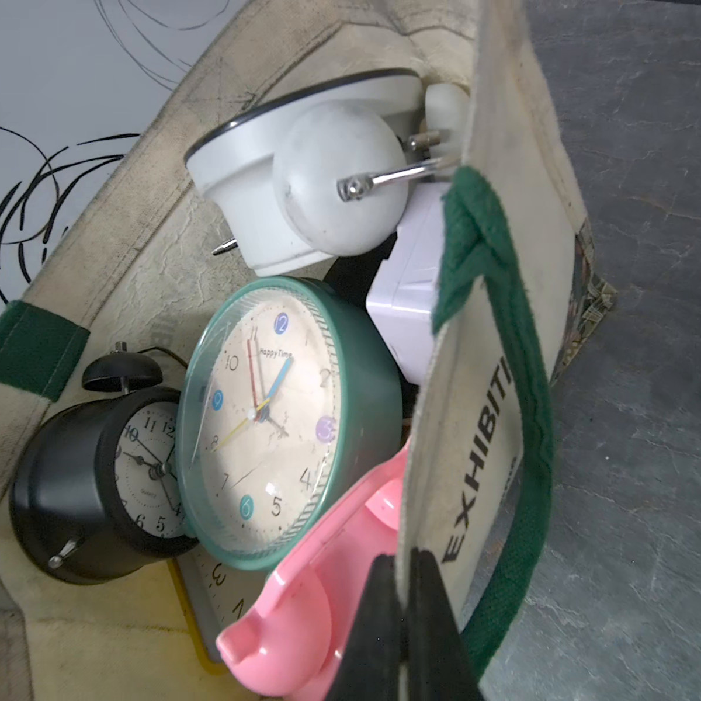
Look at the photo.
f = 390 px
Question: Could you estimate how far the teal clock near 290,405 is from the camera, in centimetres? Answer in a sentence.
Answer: From where the picture was taken, the teal clock near 290,405 is about 17.0 cm away.

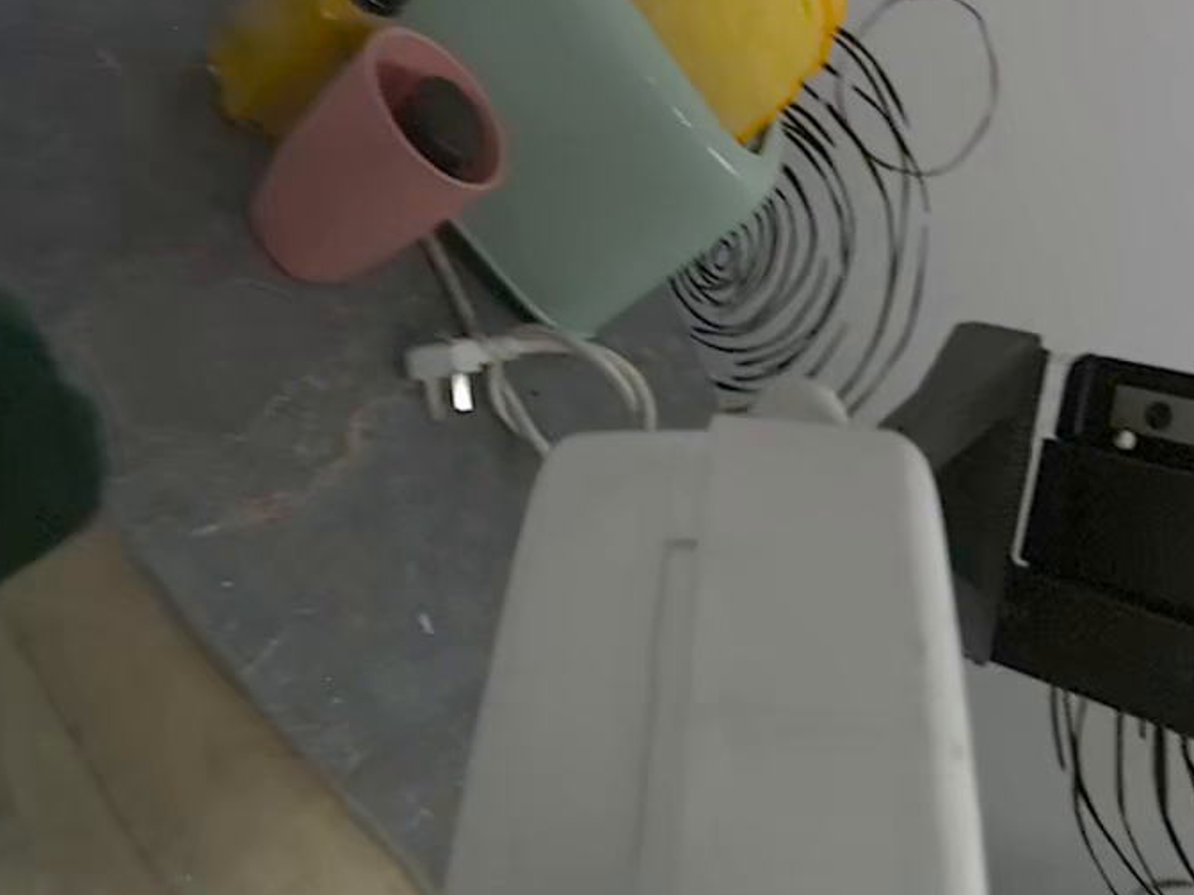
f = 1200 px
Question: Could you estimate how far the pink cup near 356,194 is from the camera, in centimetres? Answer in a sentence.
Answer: From where the picture was taken, the pink cup near 356,194 is about 52.2 cm away.

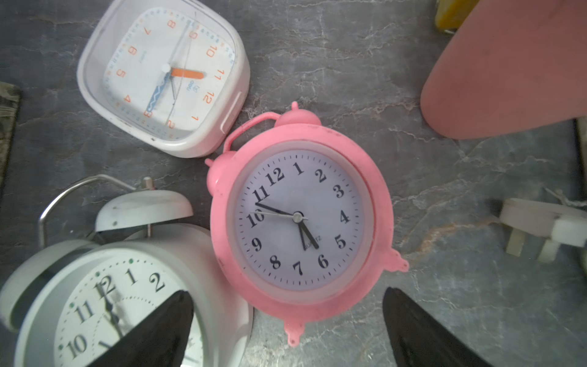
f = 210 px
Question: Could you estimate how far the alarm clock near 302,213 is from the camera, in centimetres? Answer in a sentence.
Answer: From where the picture was taken, the alarm clock near 302,213 is about 12.6 cm away.

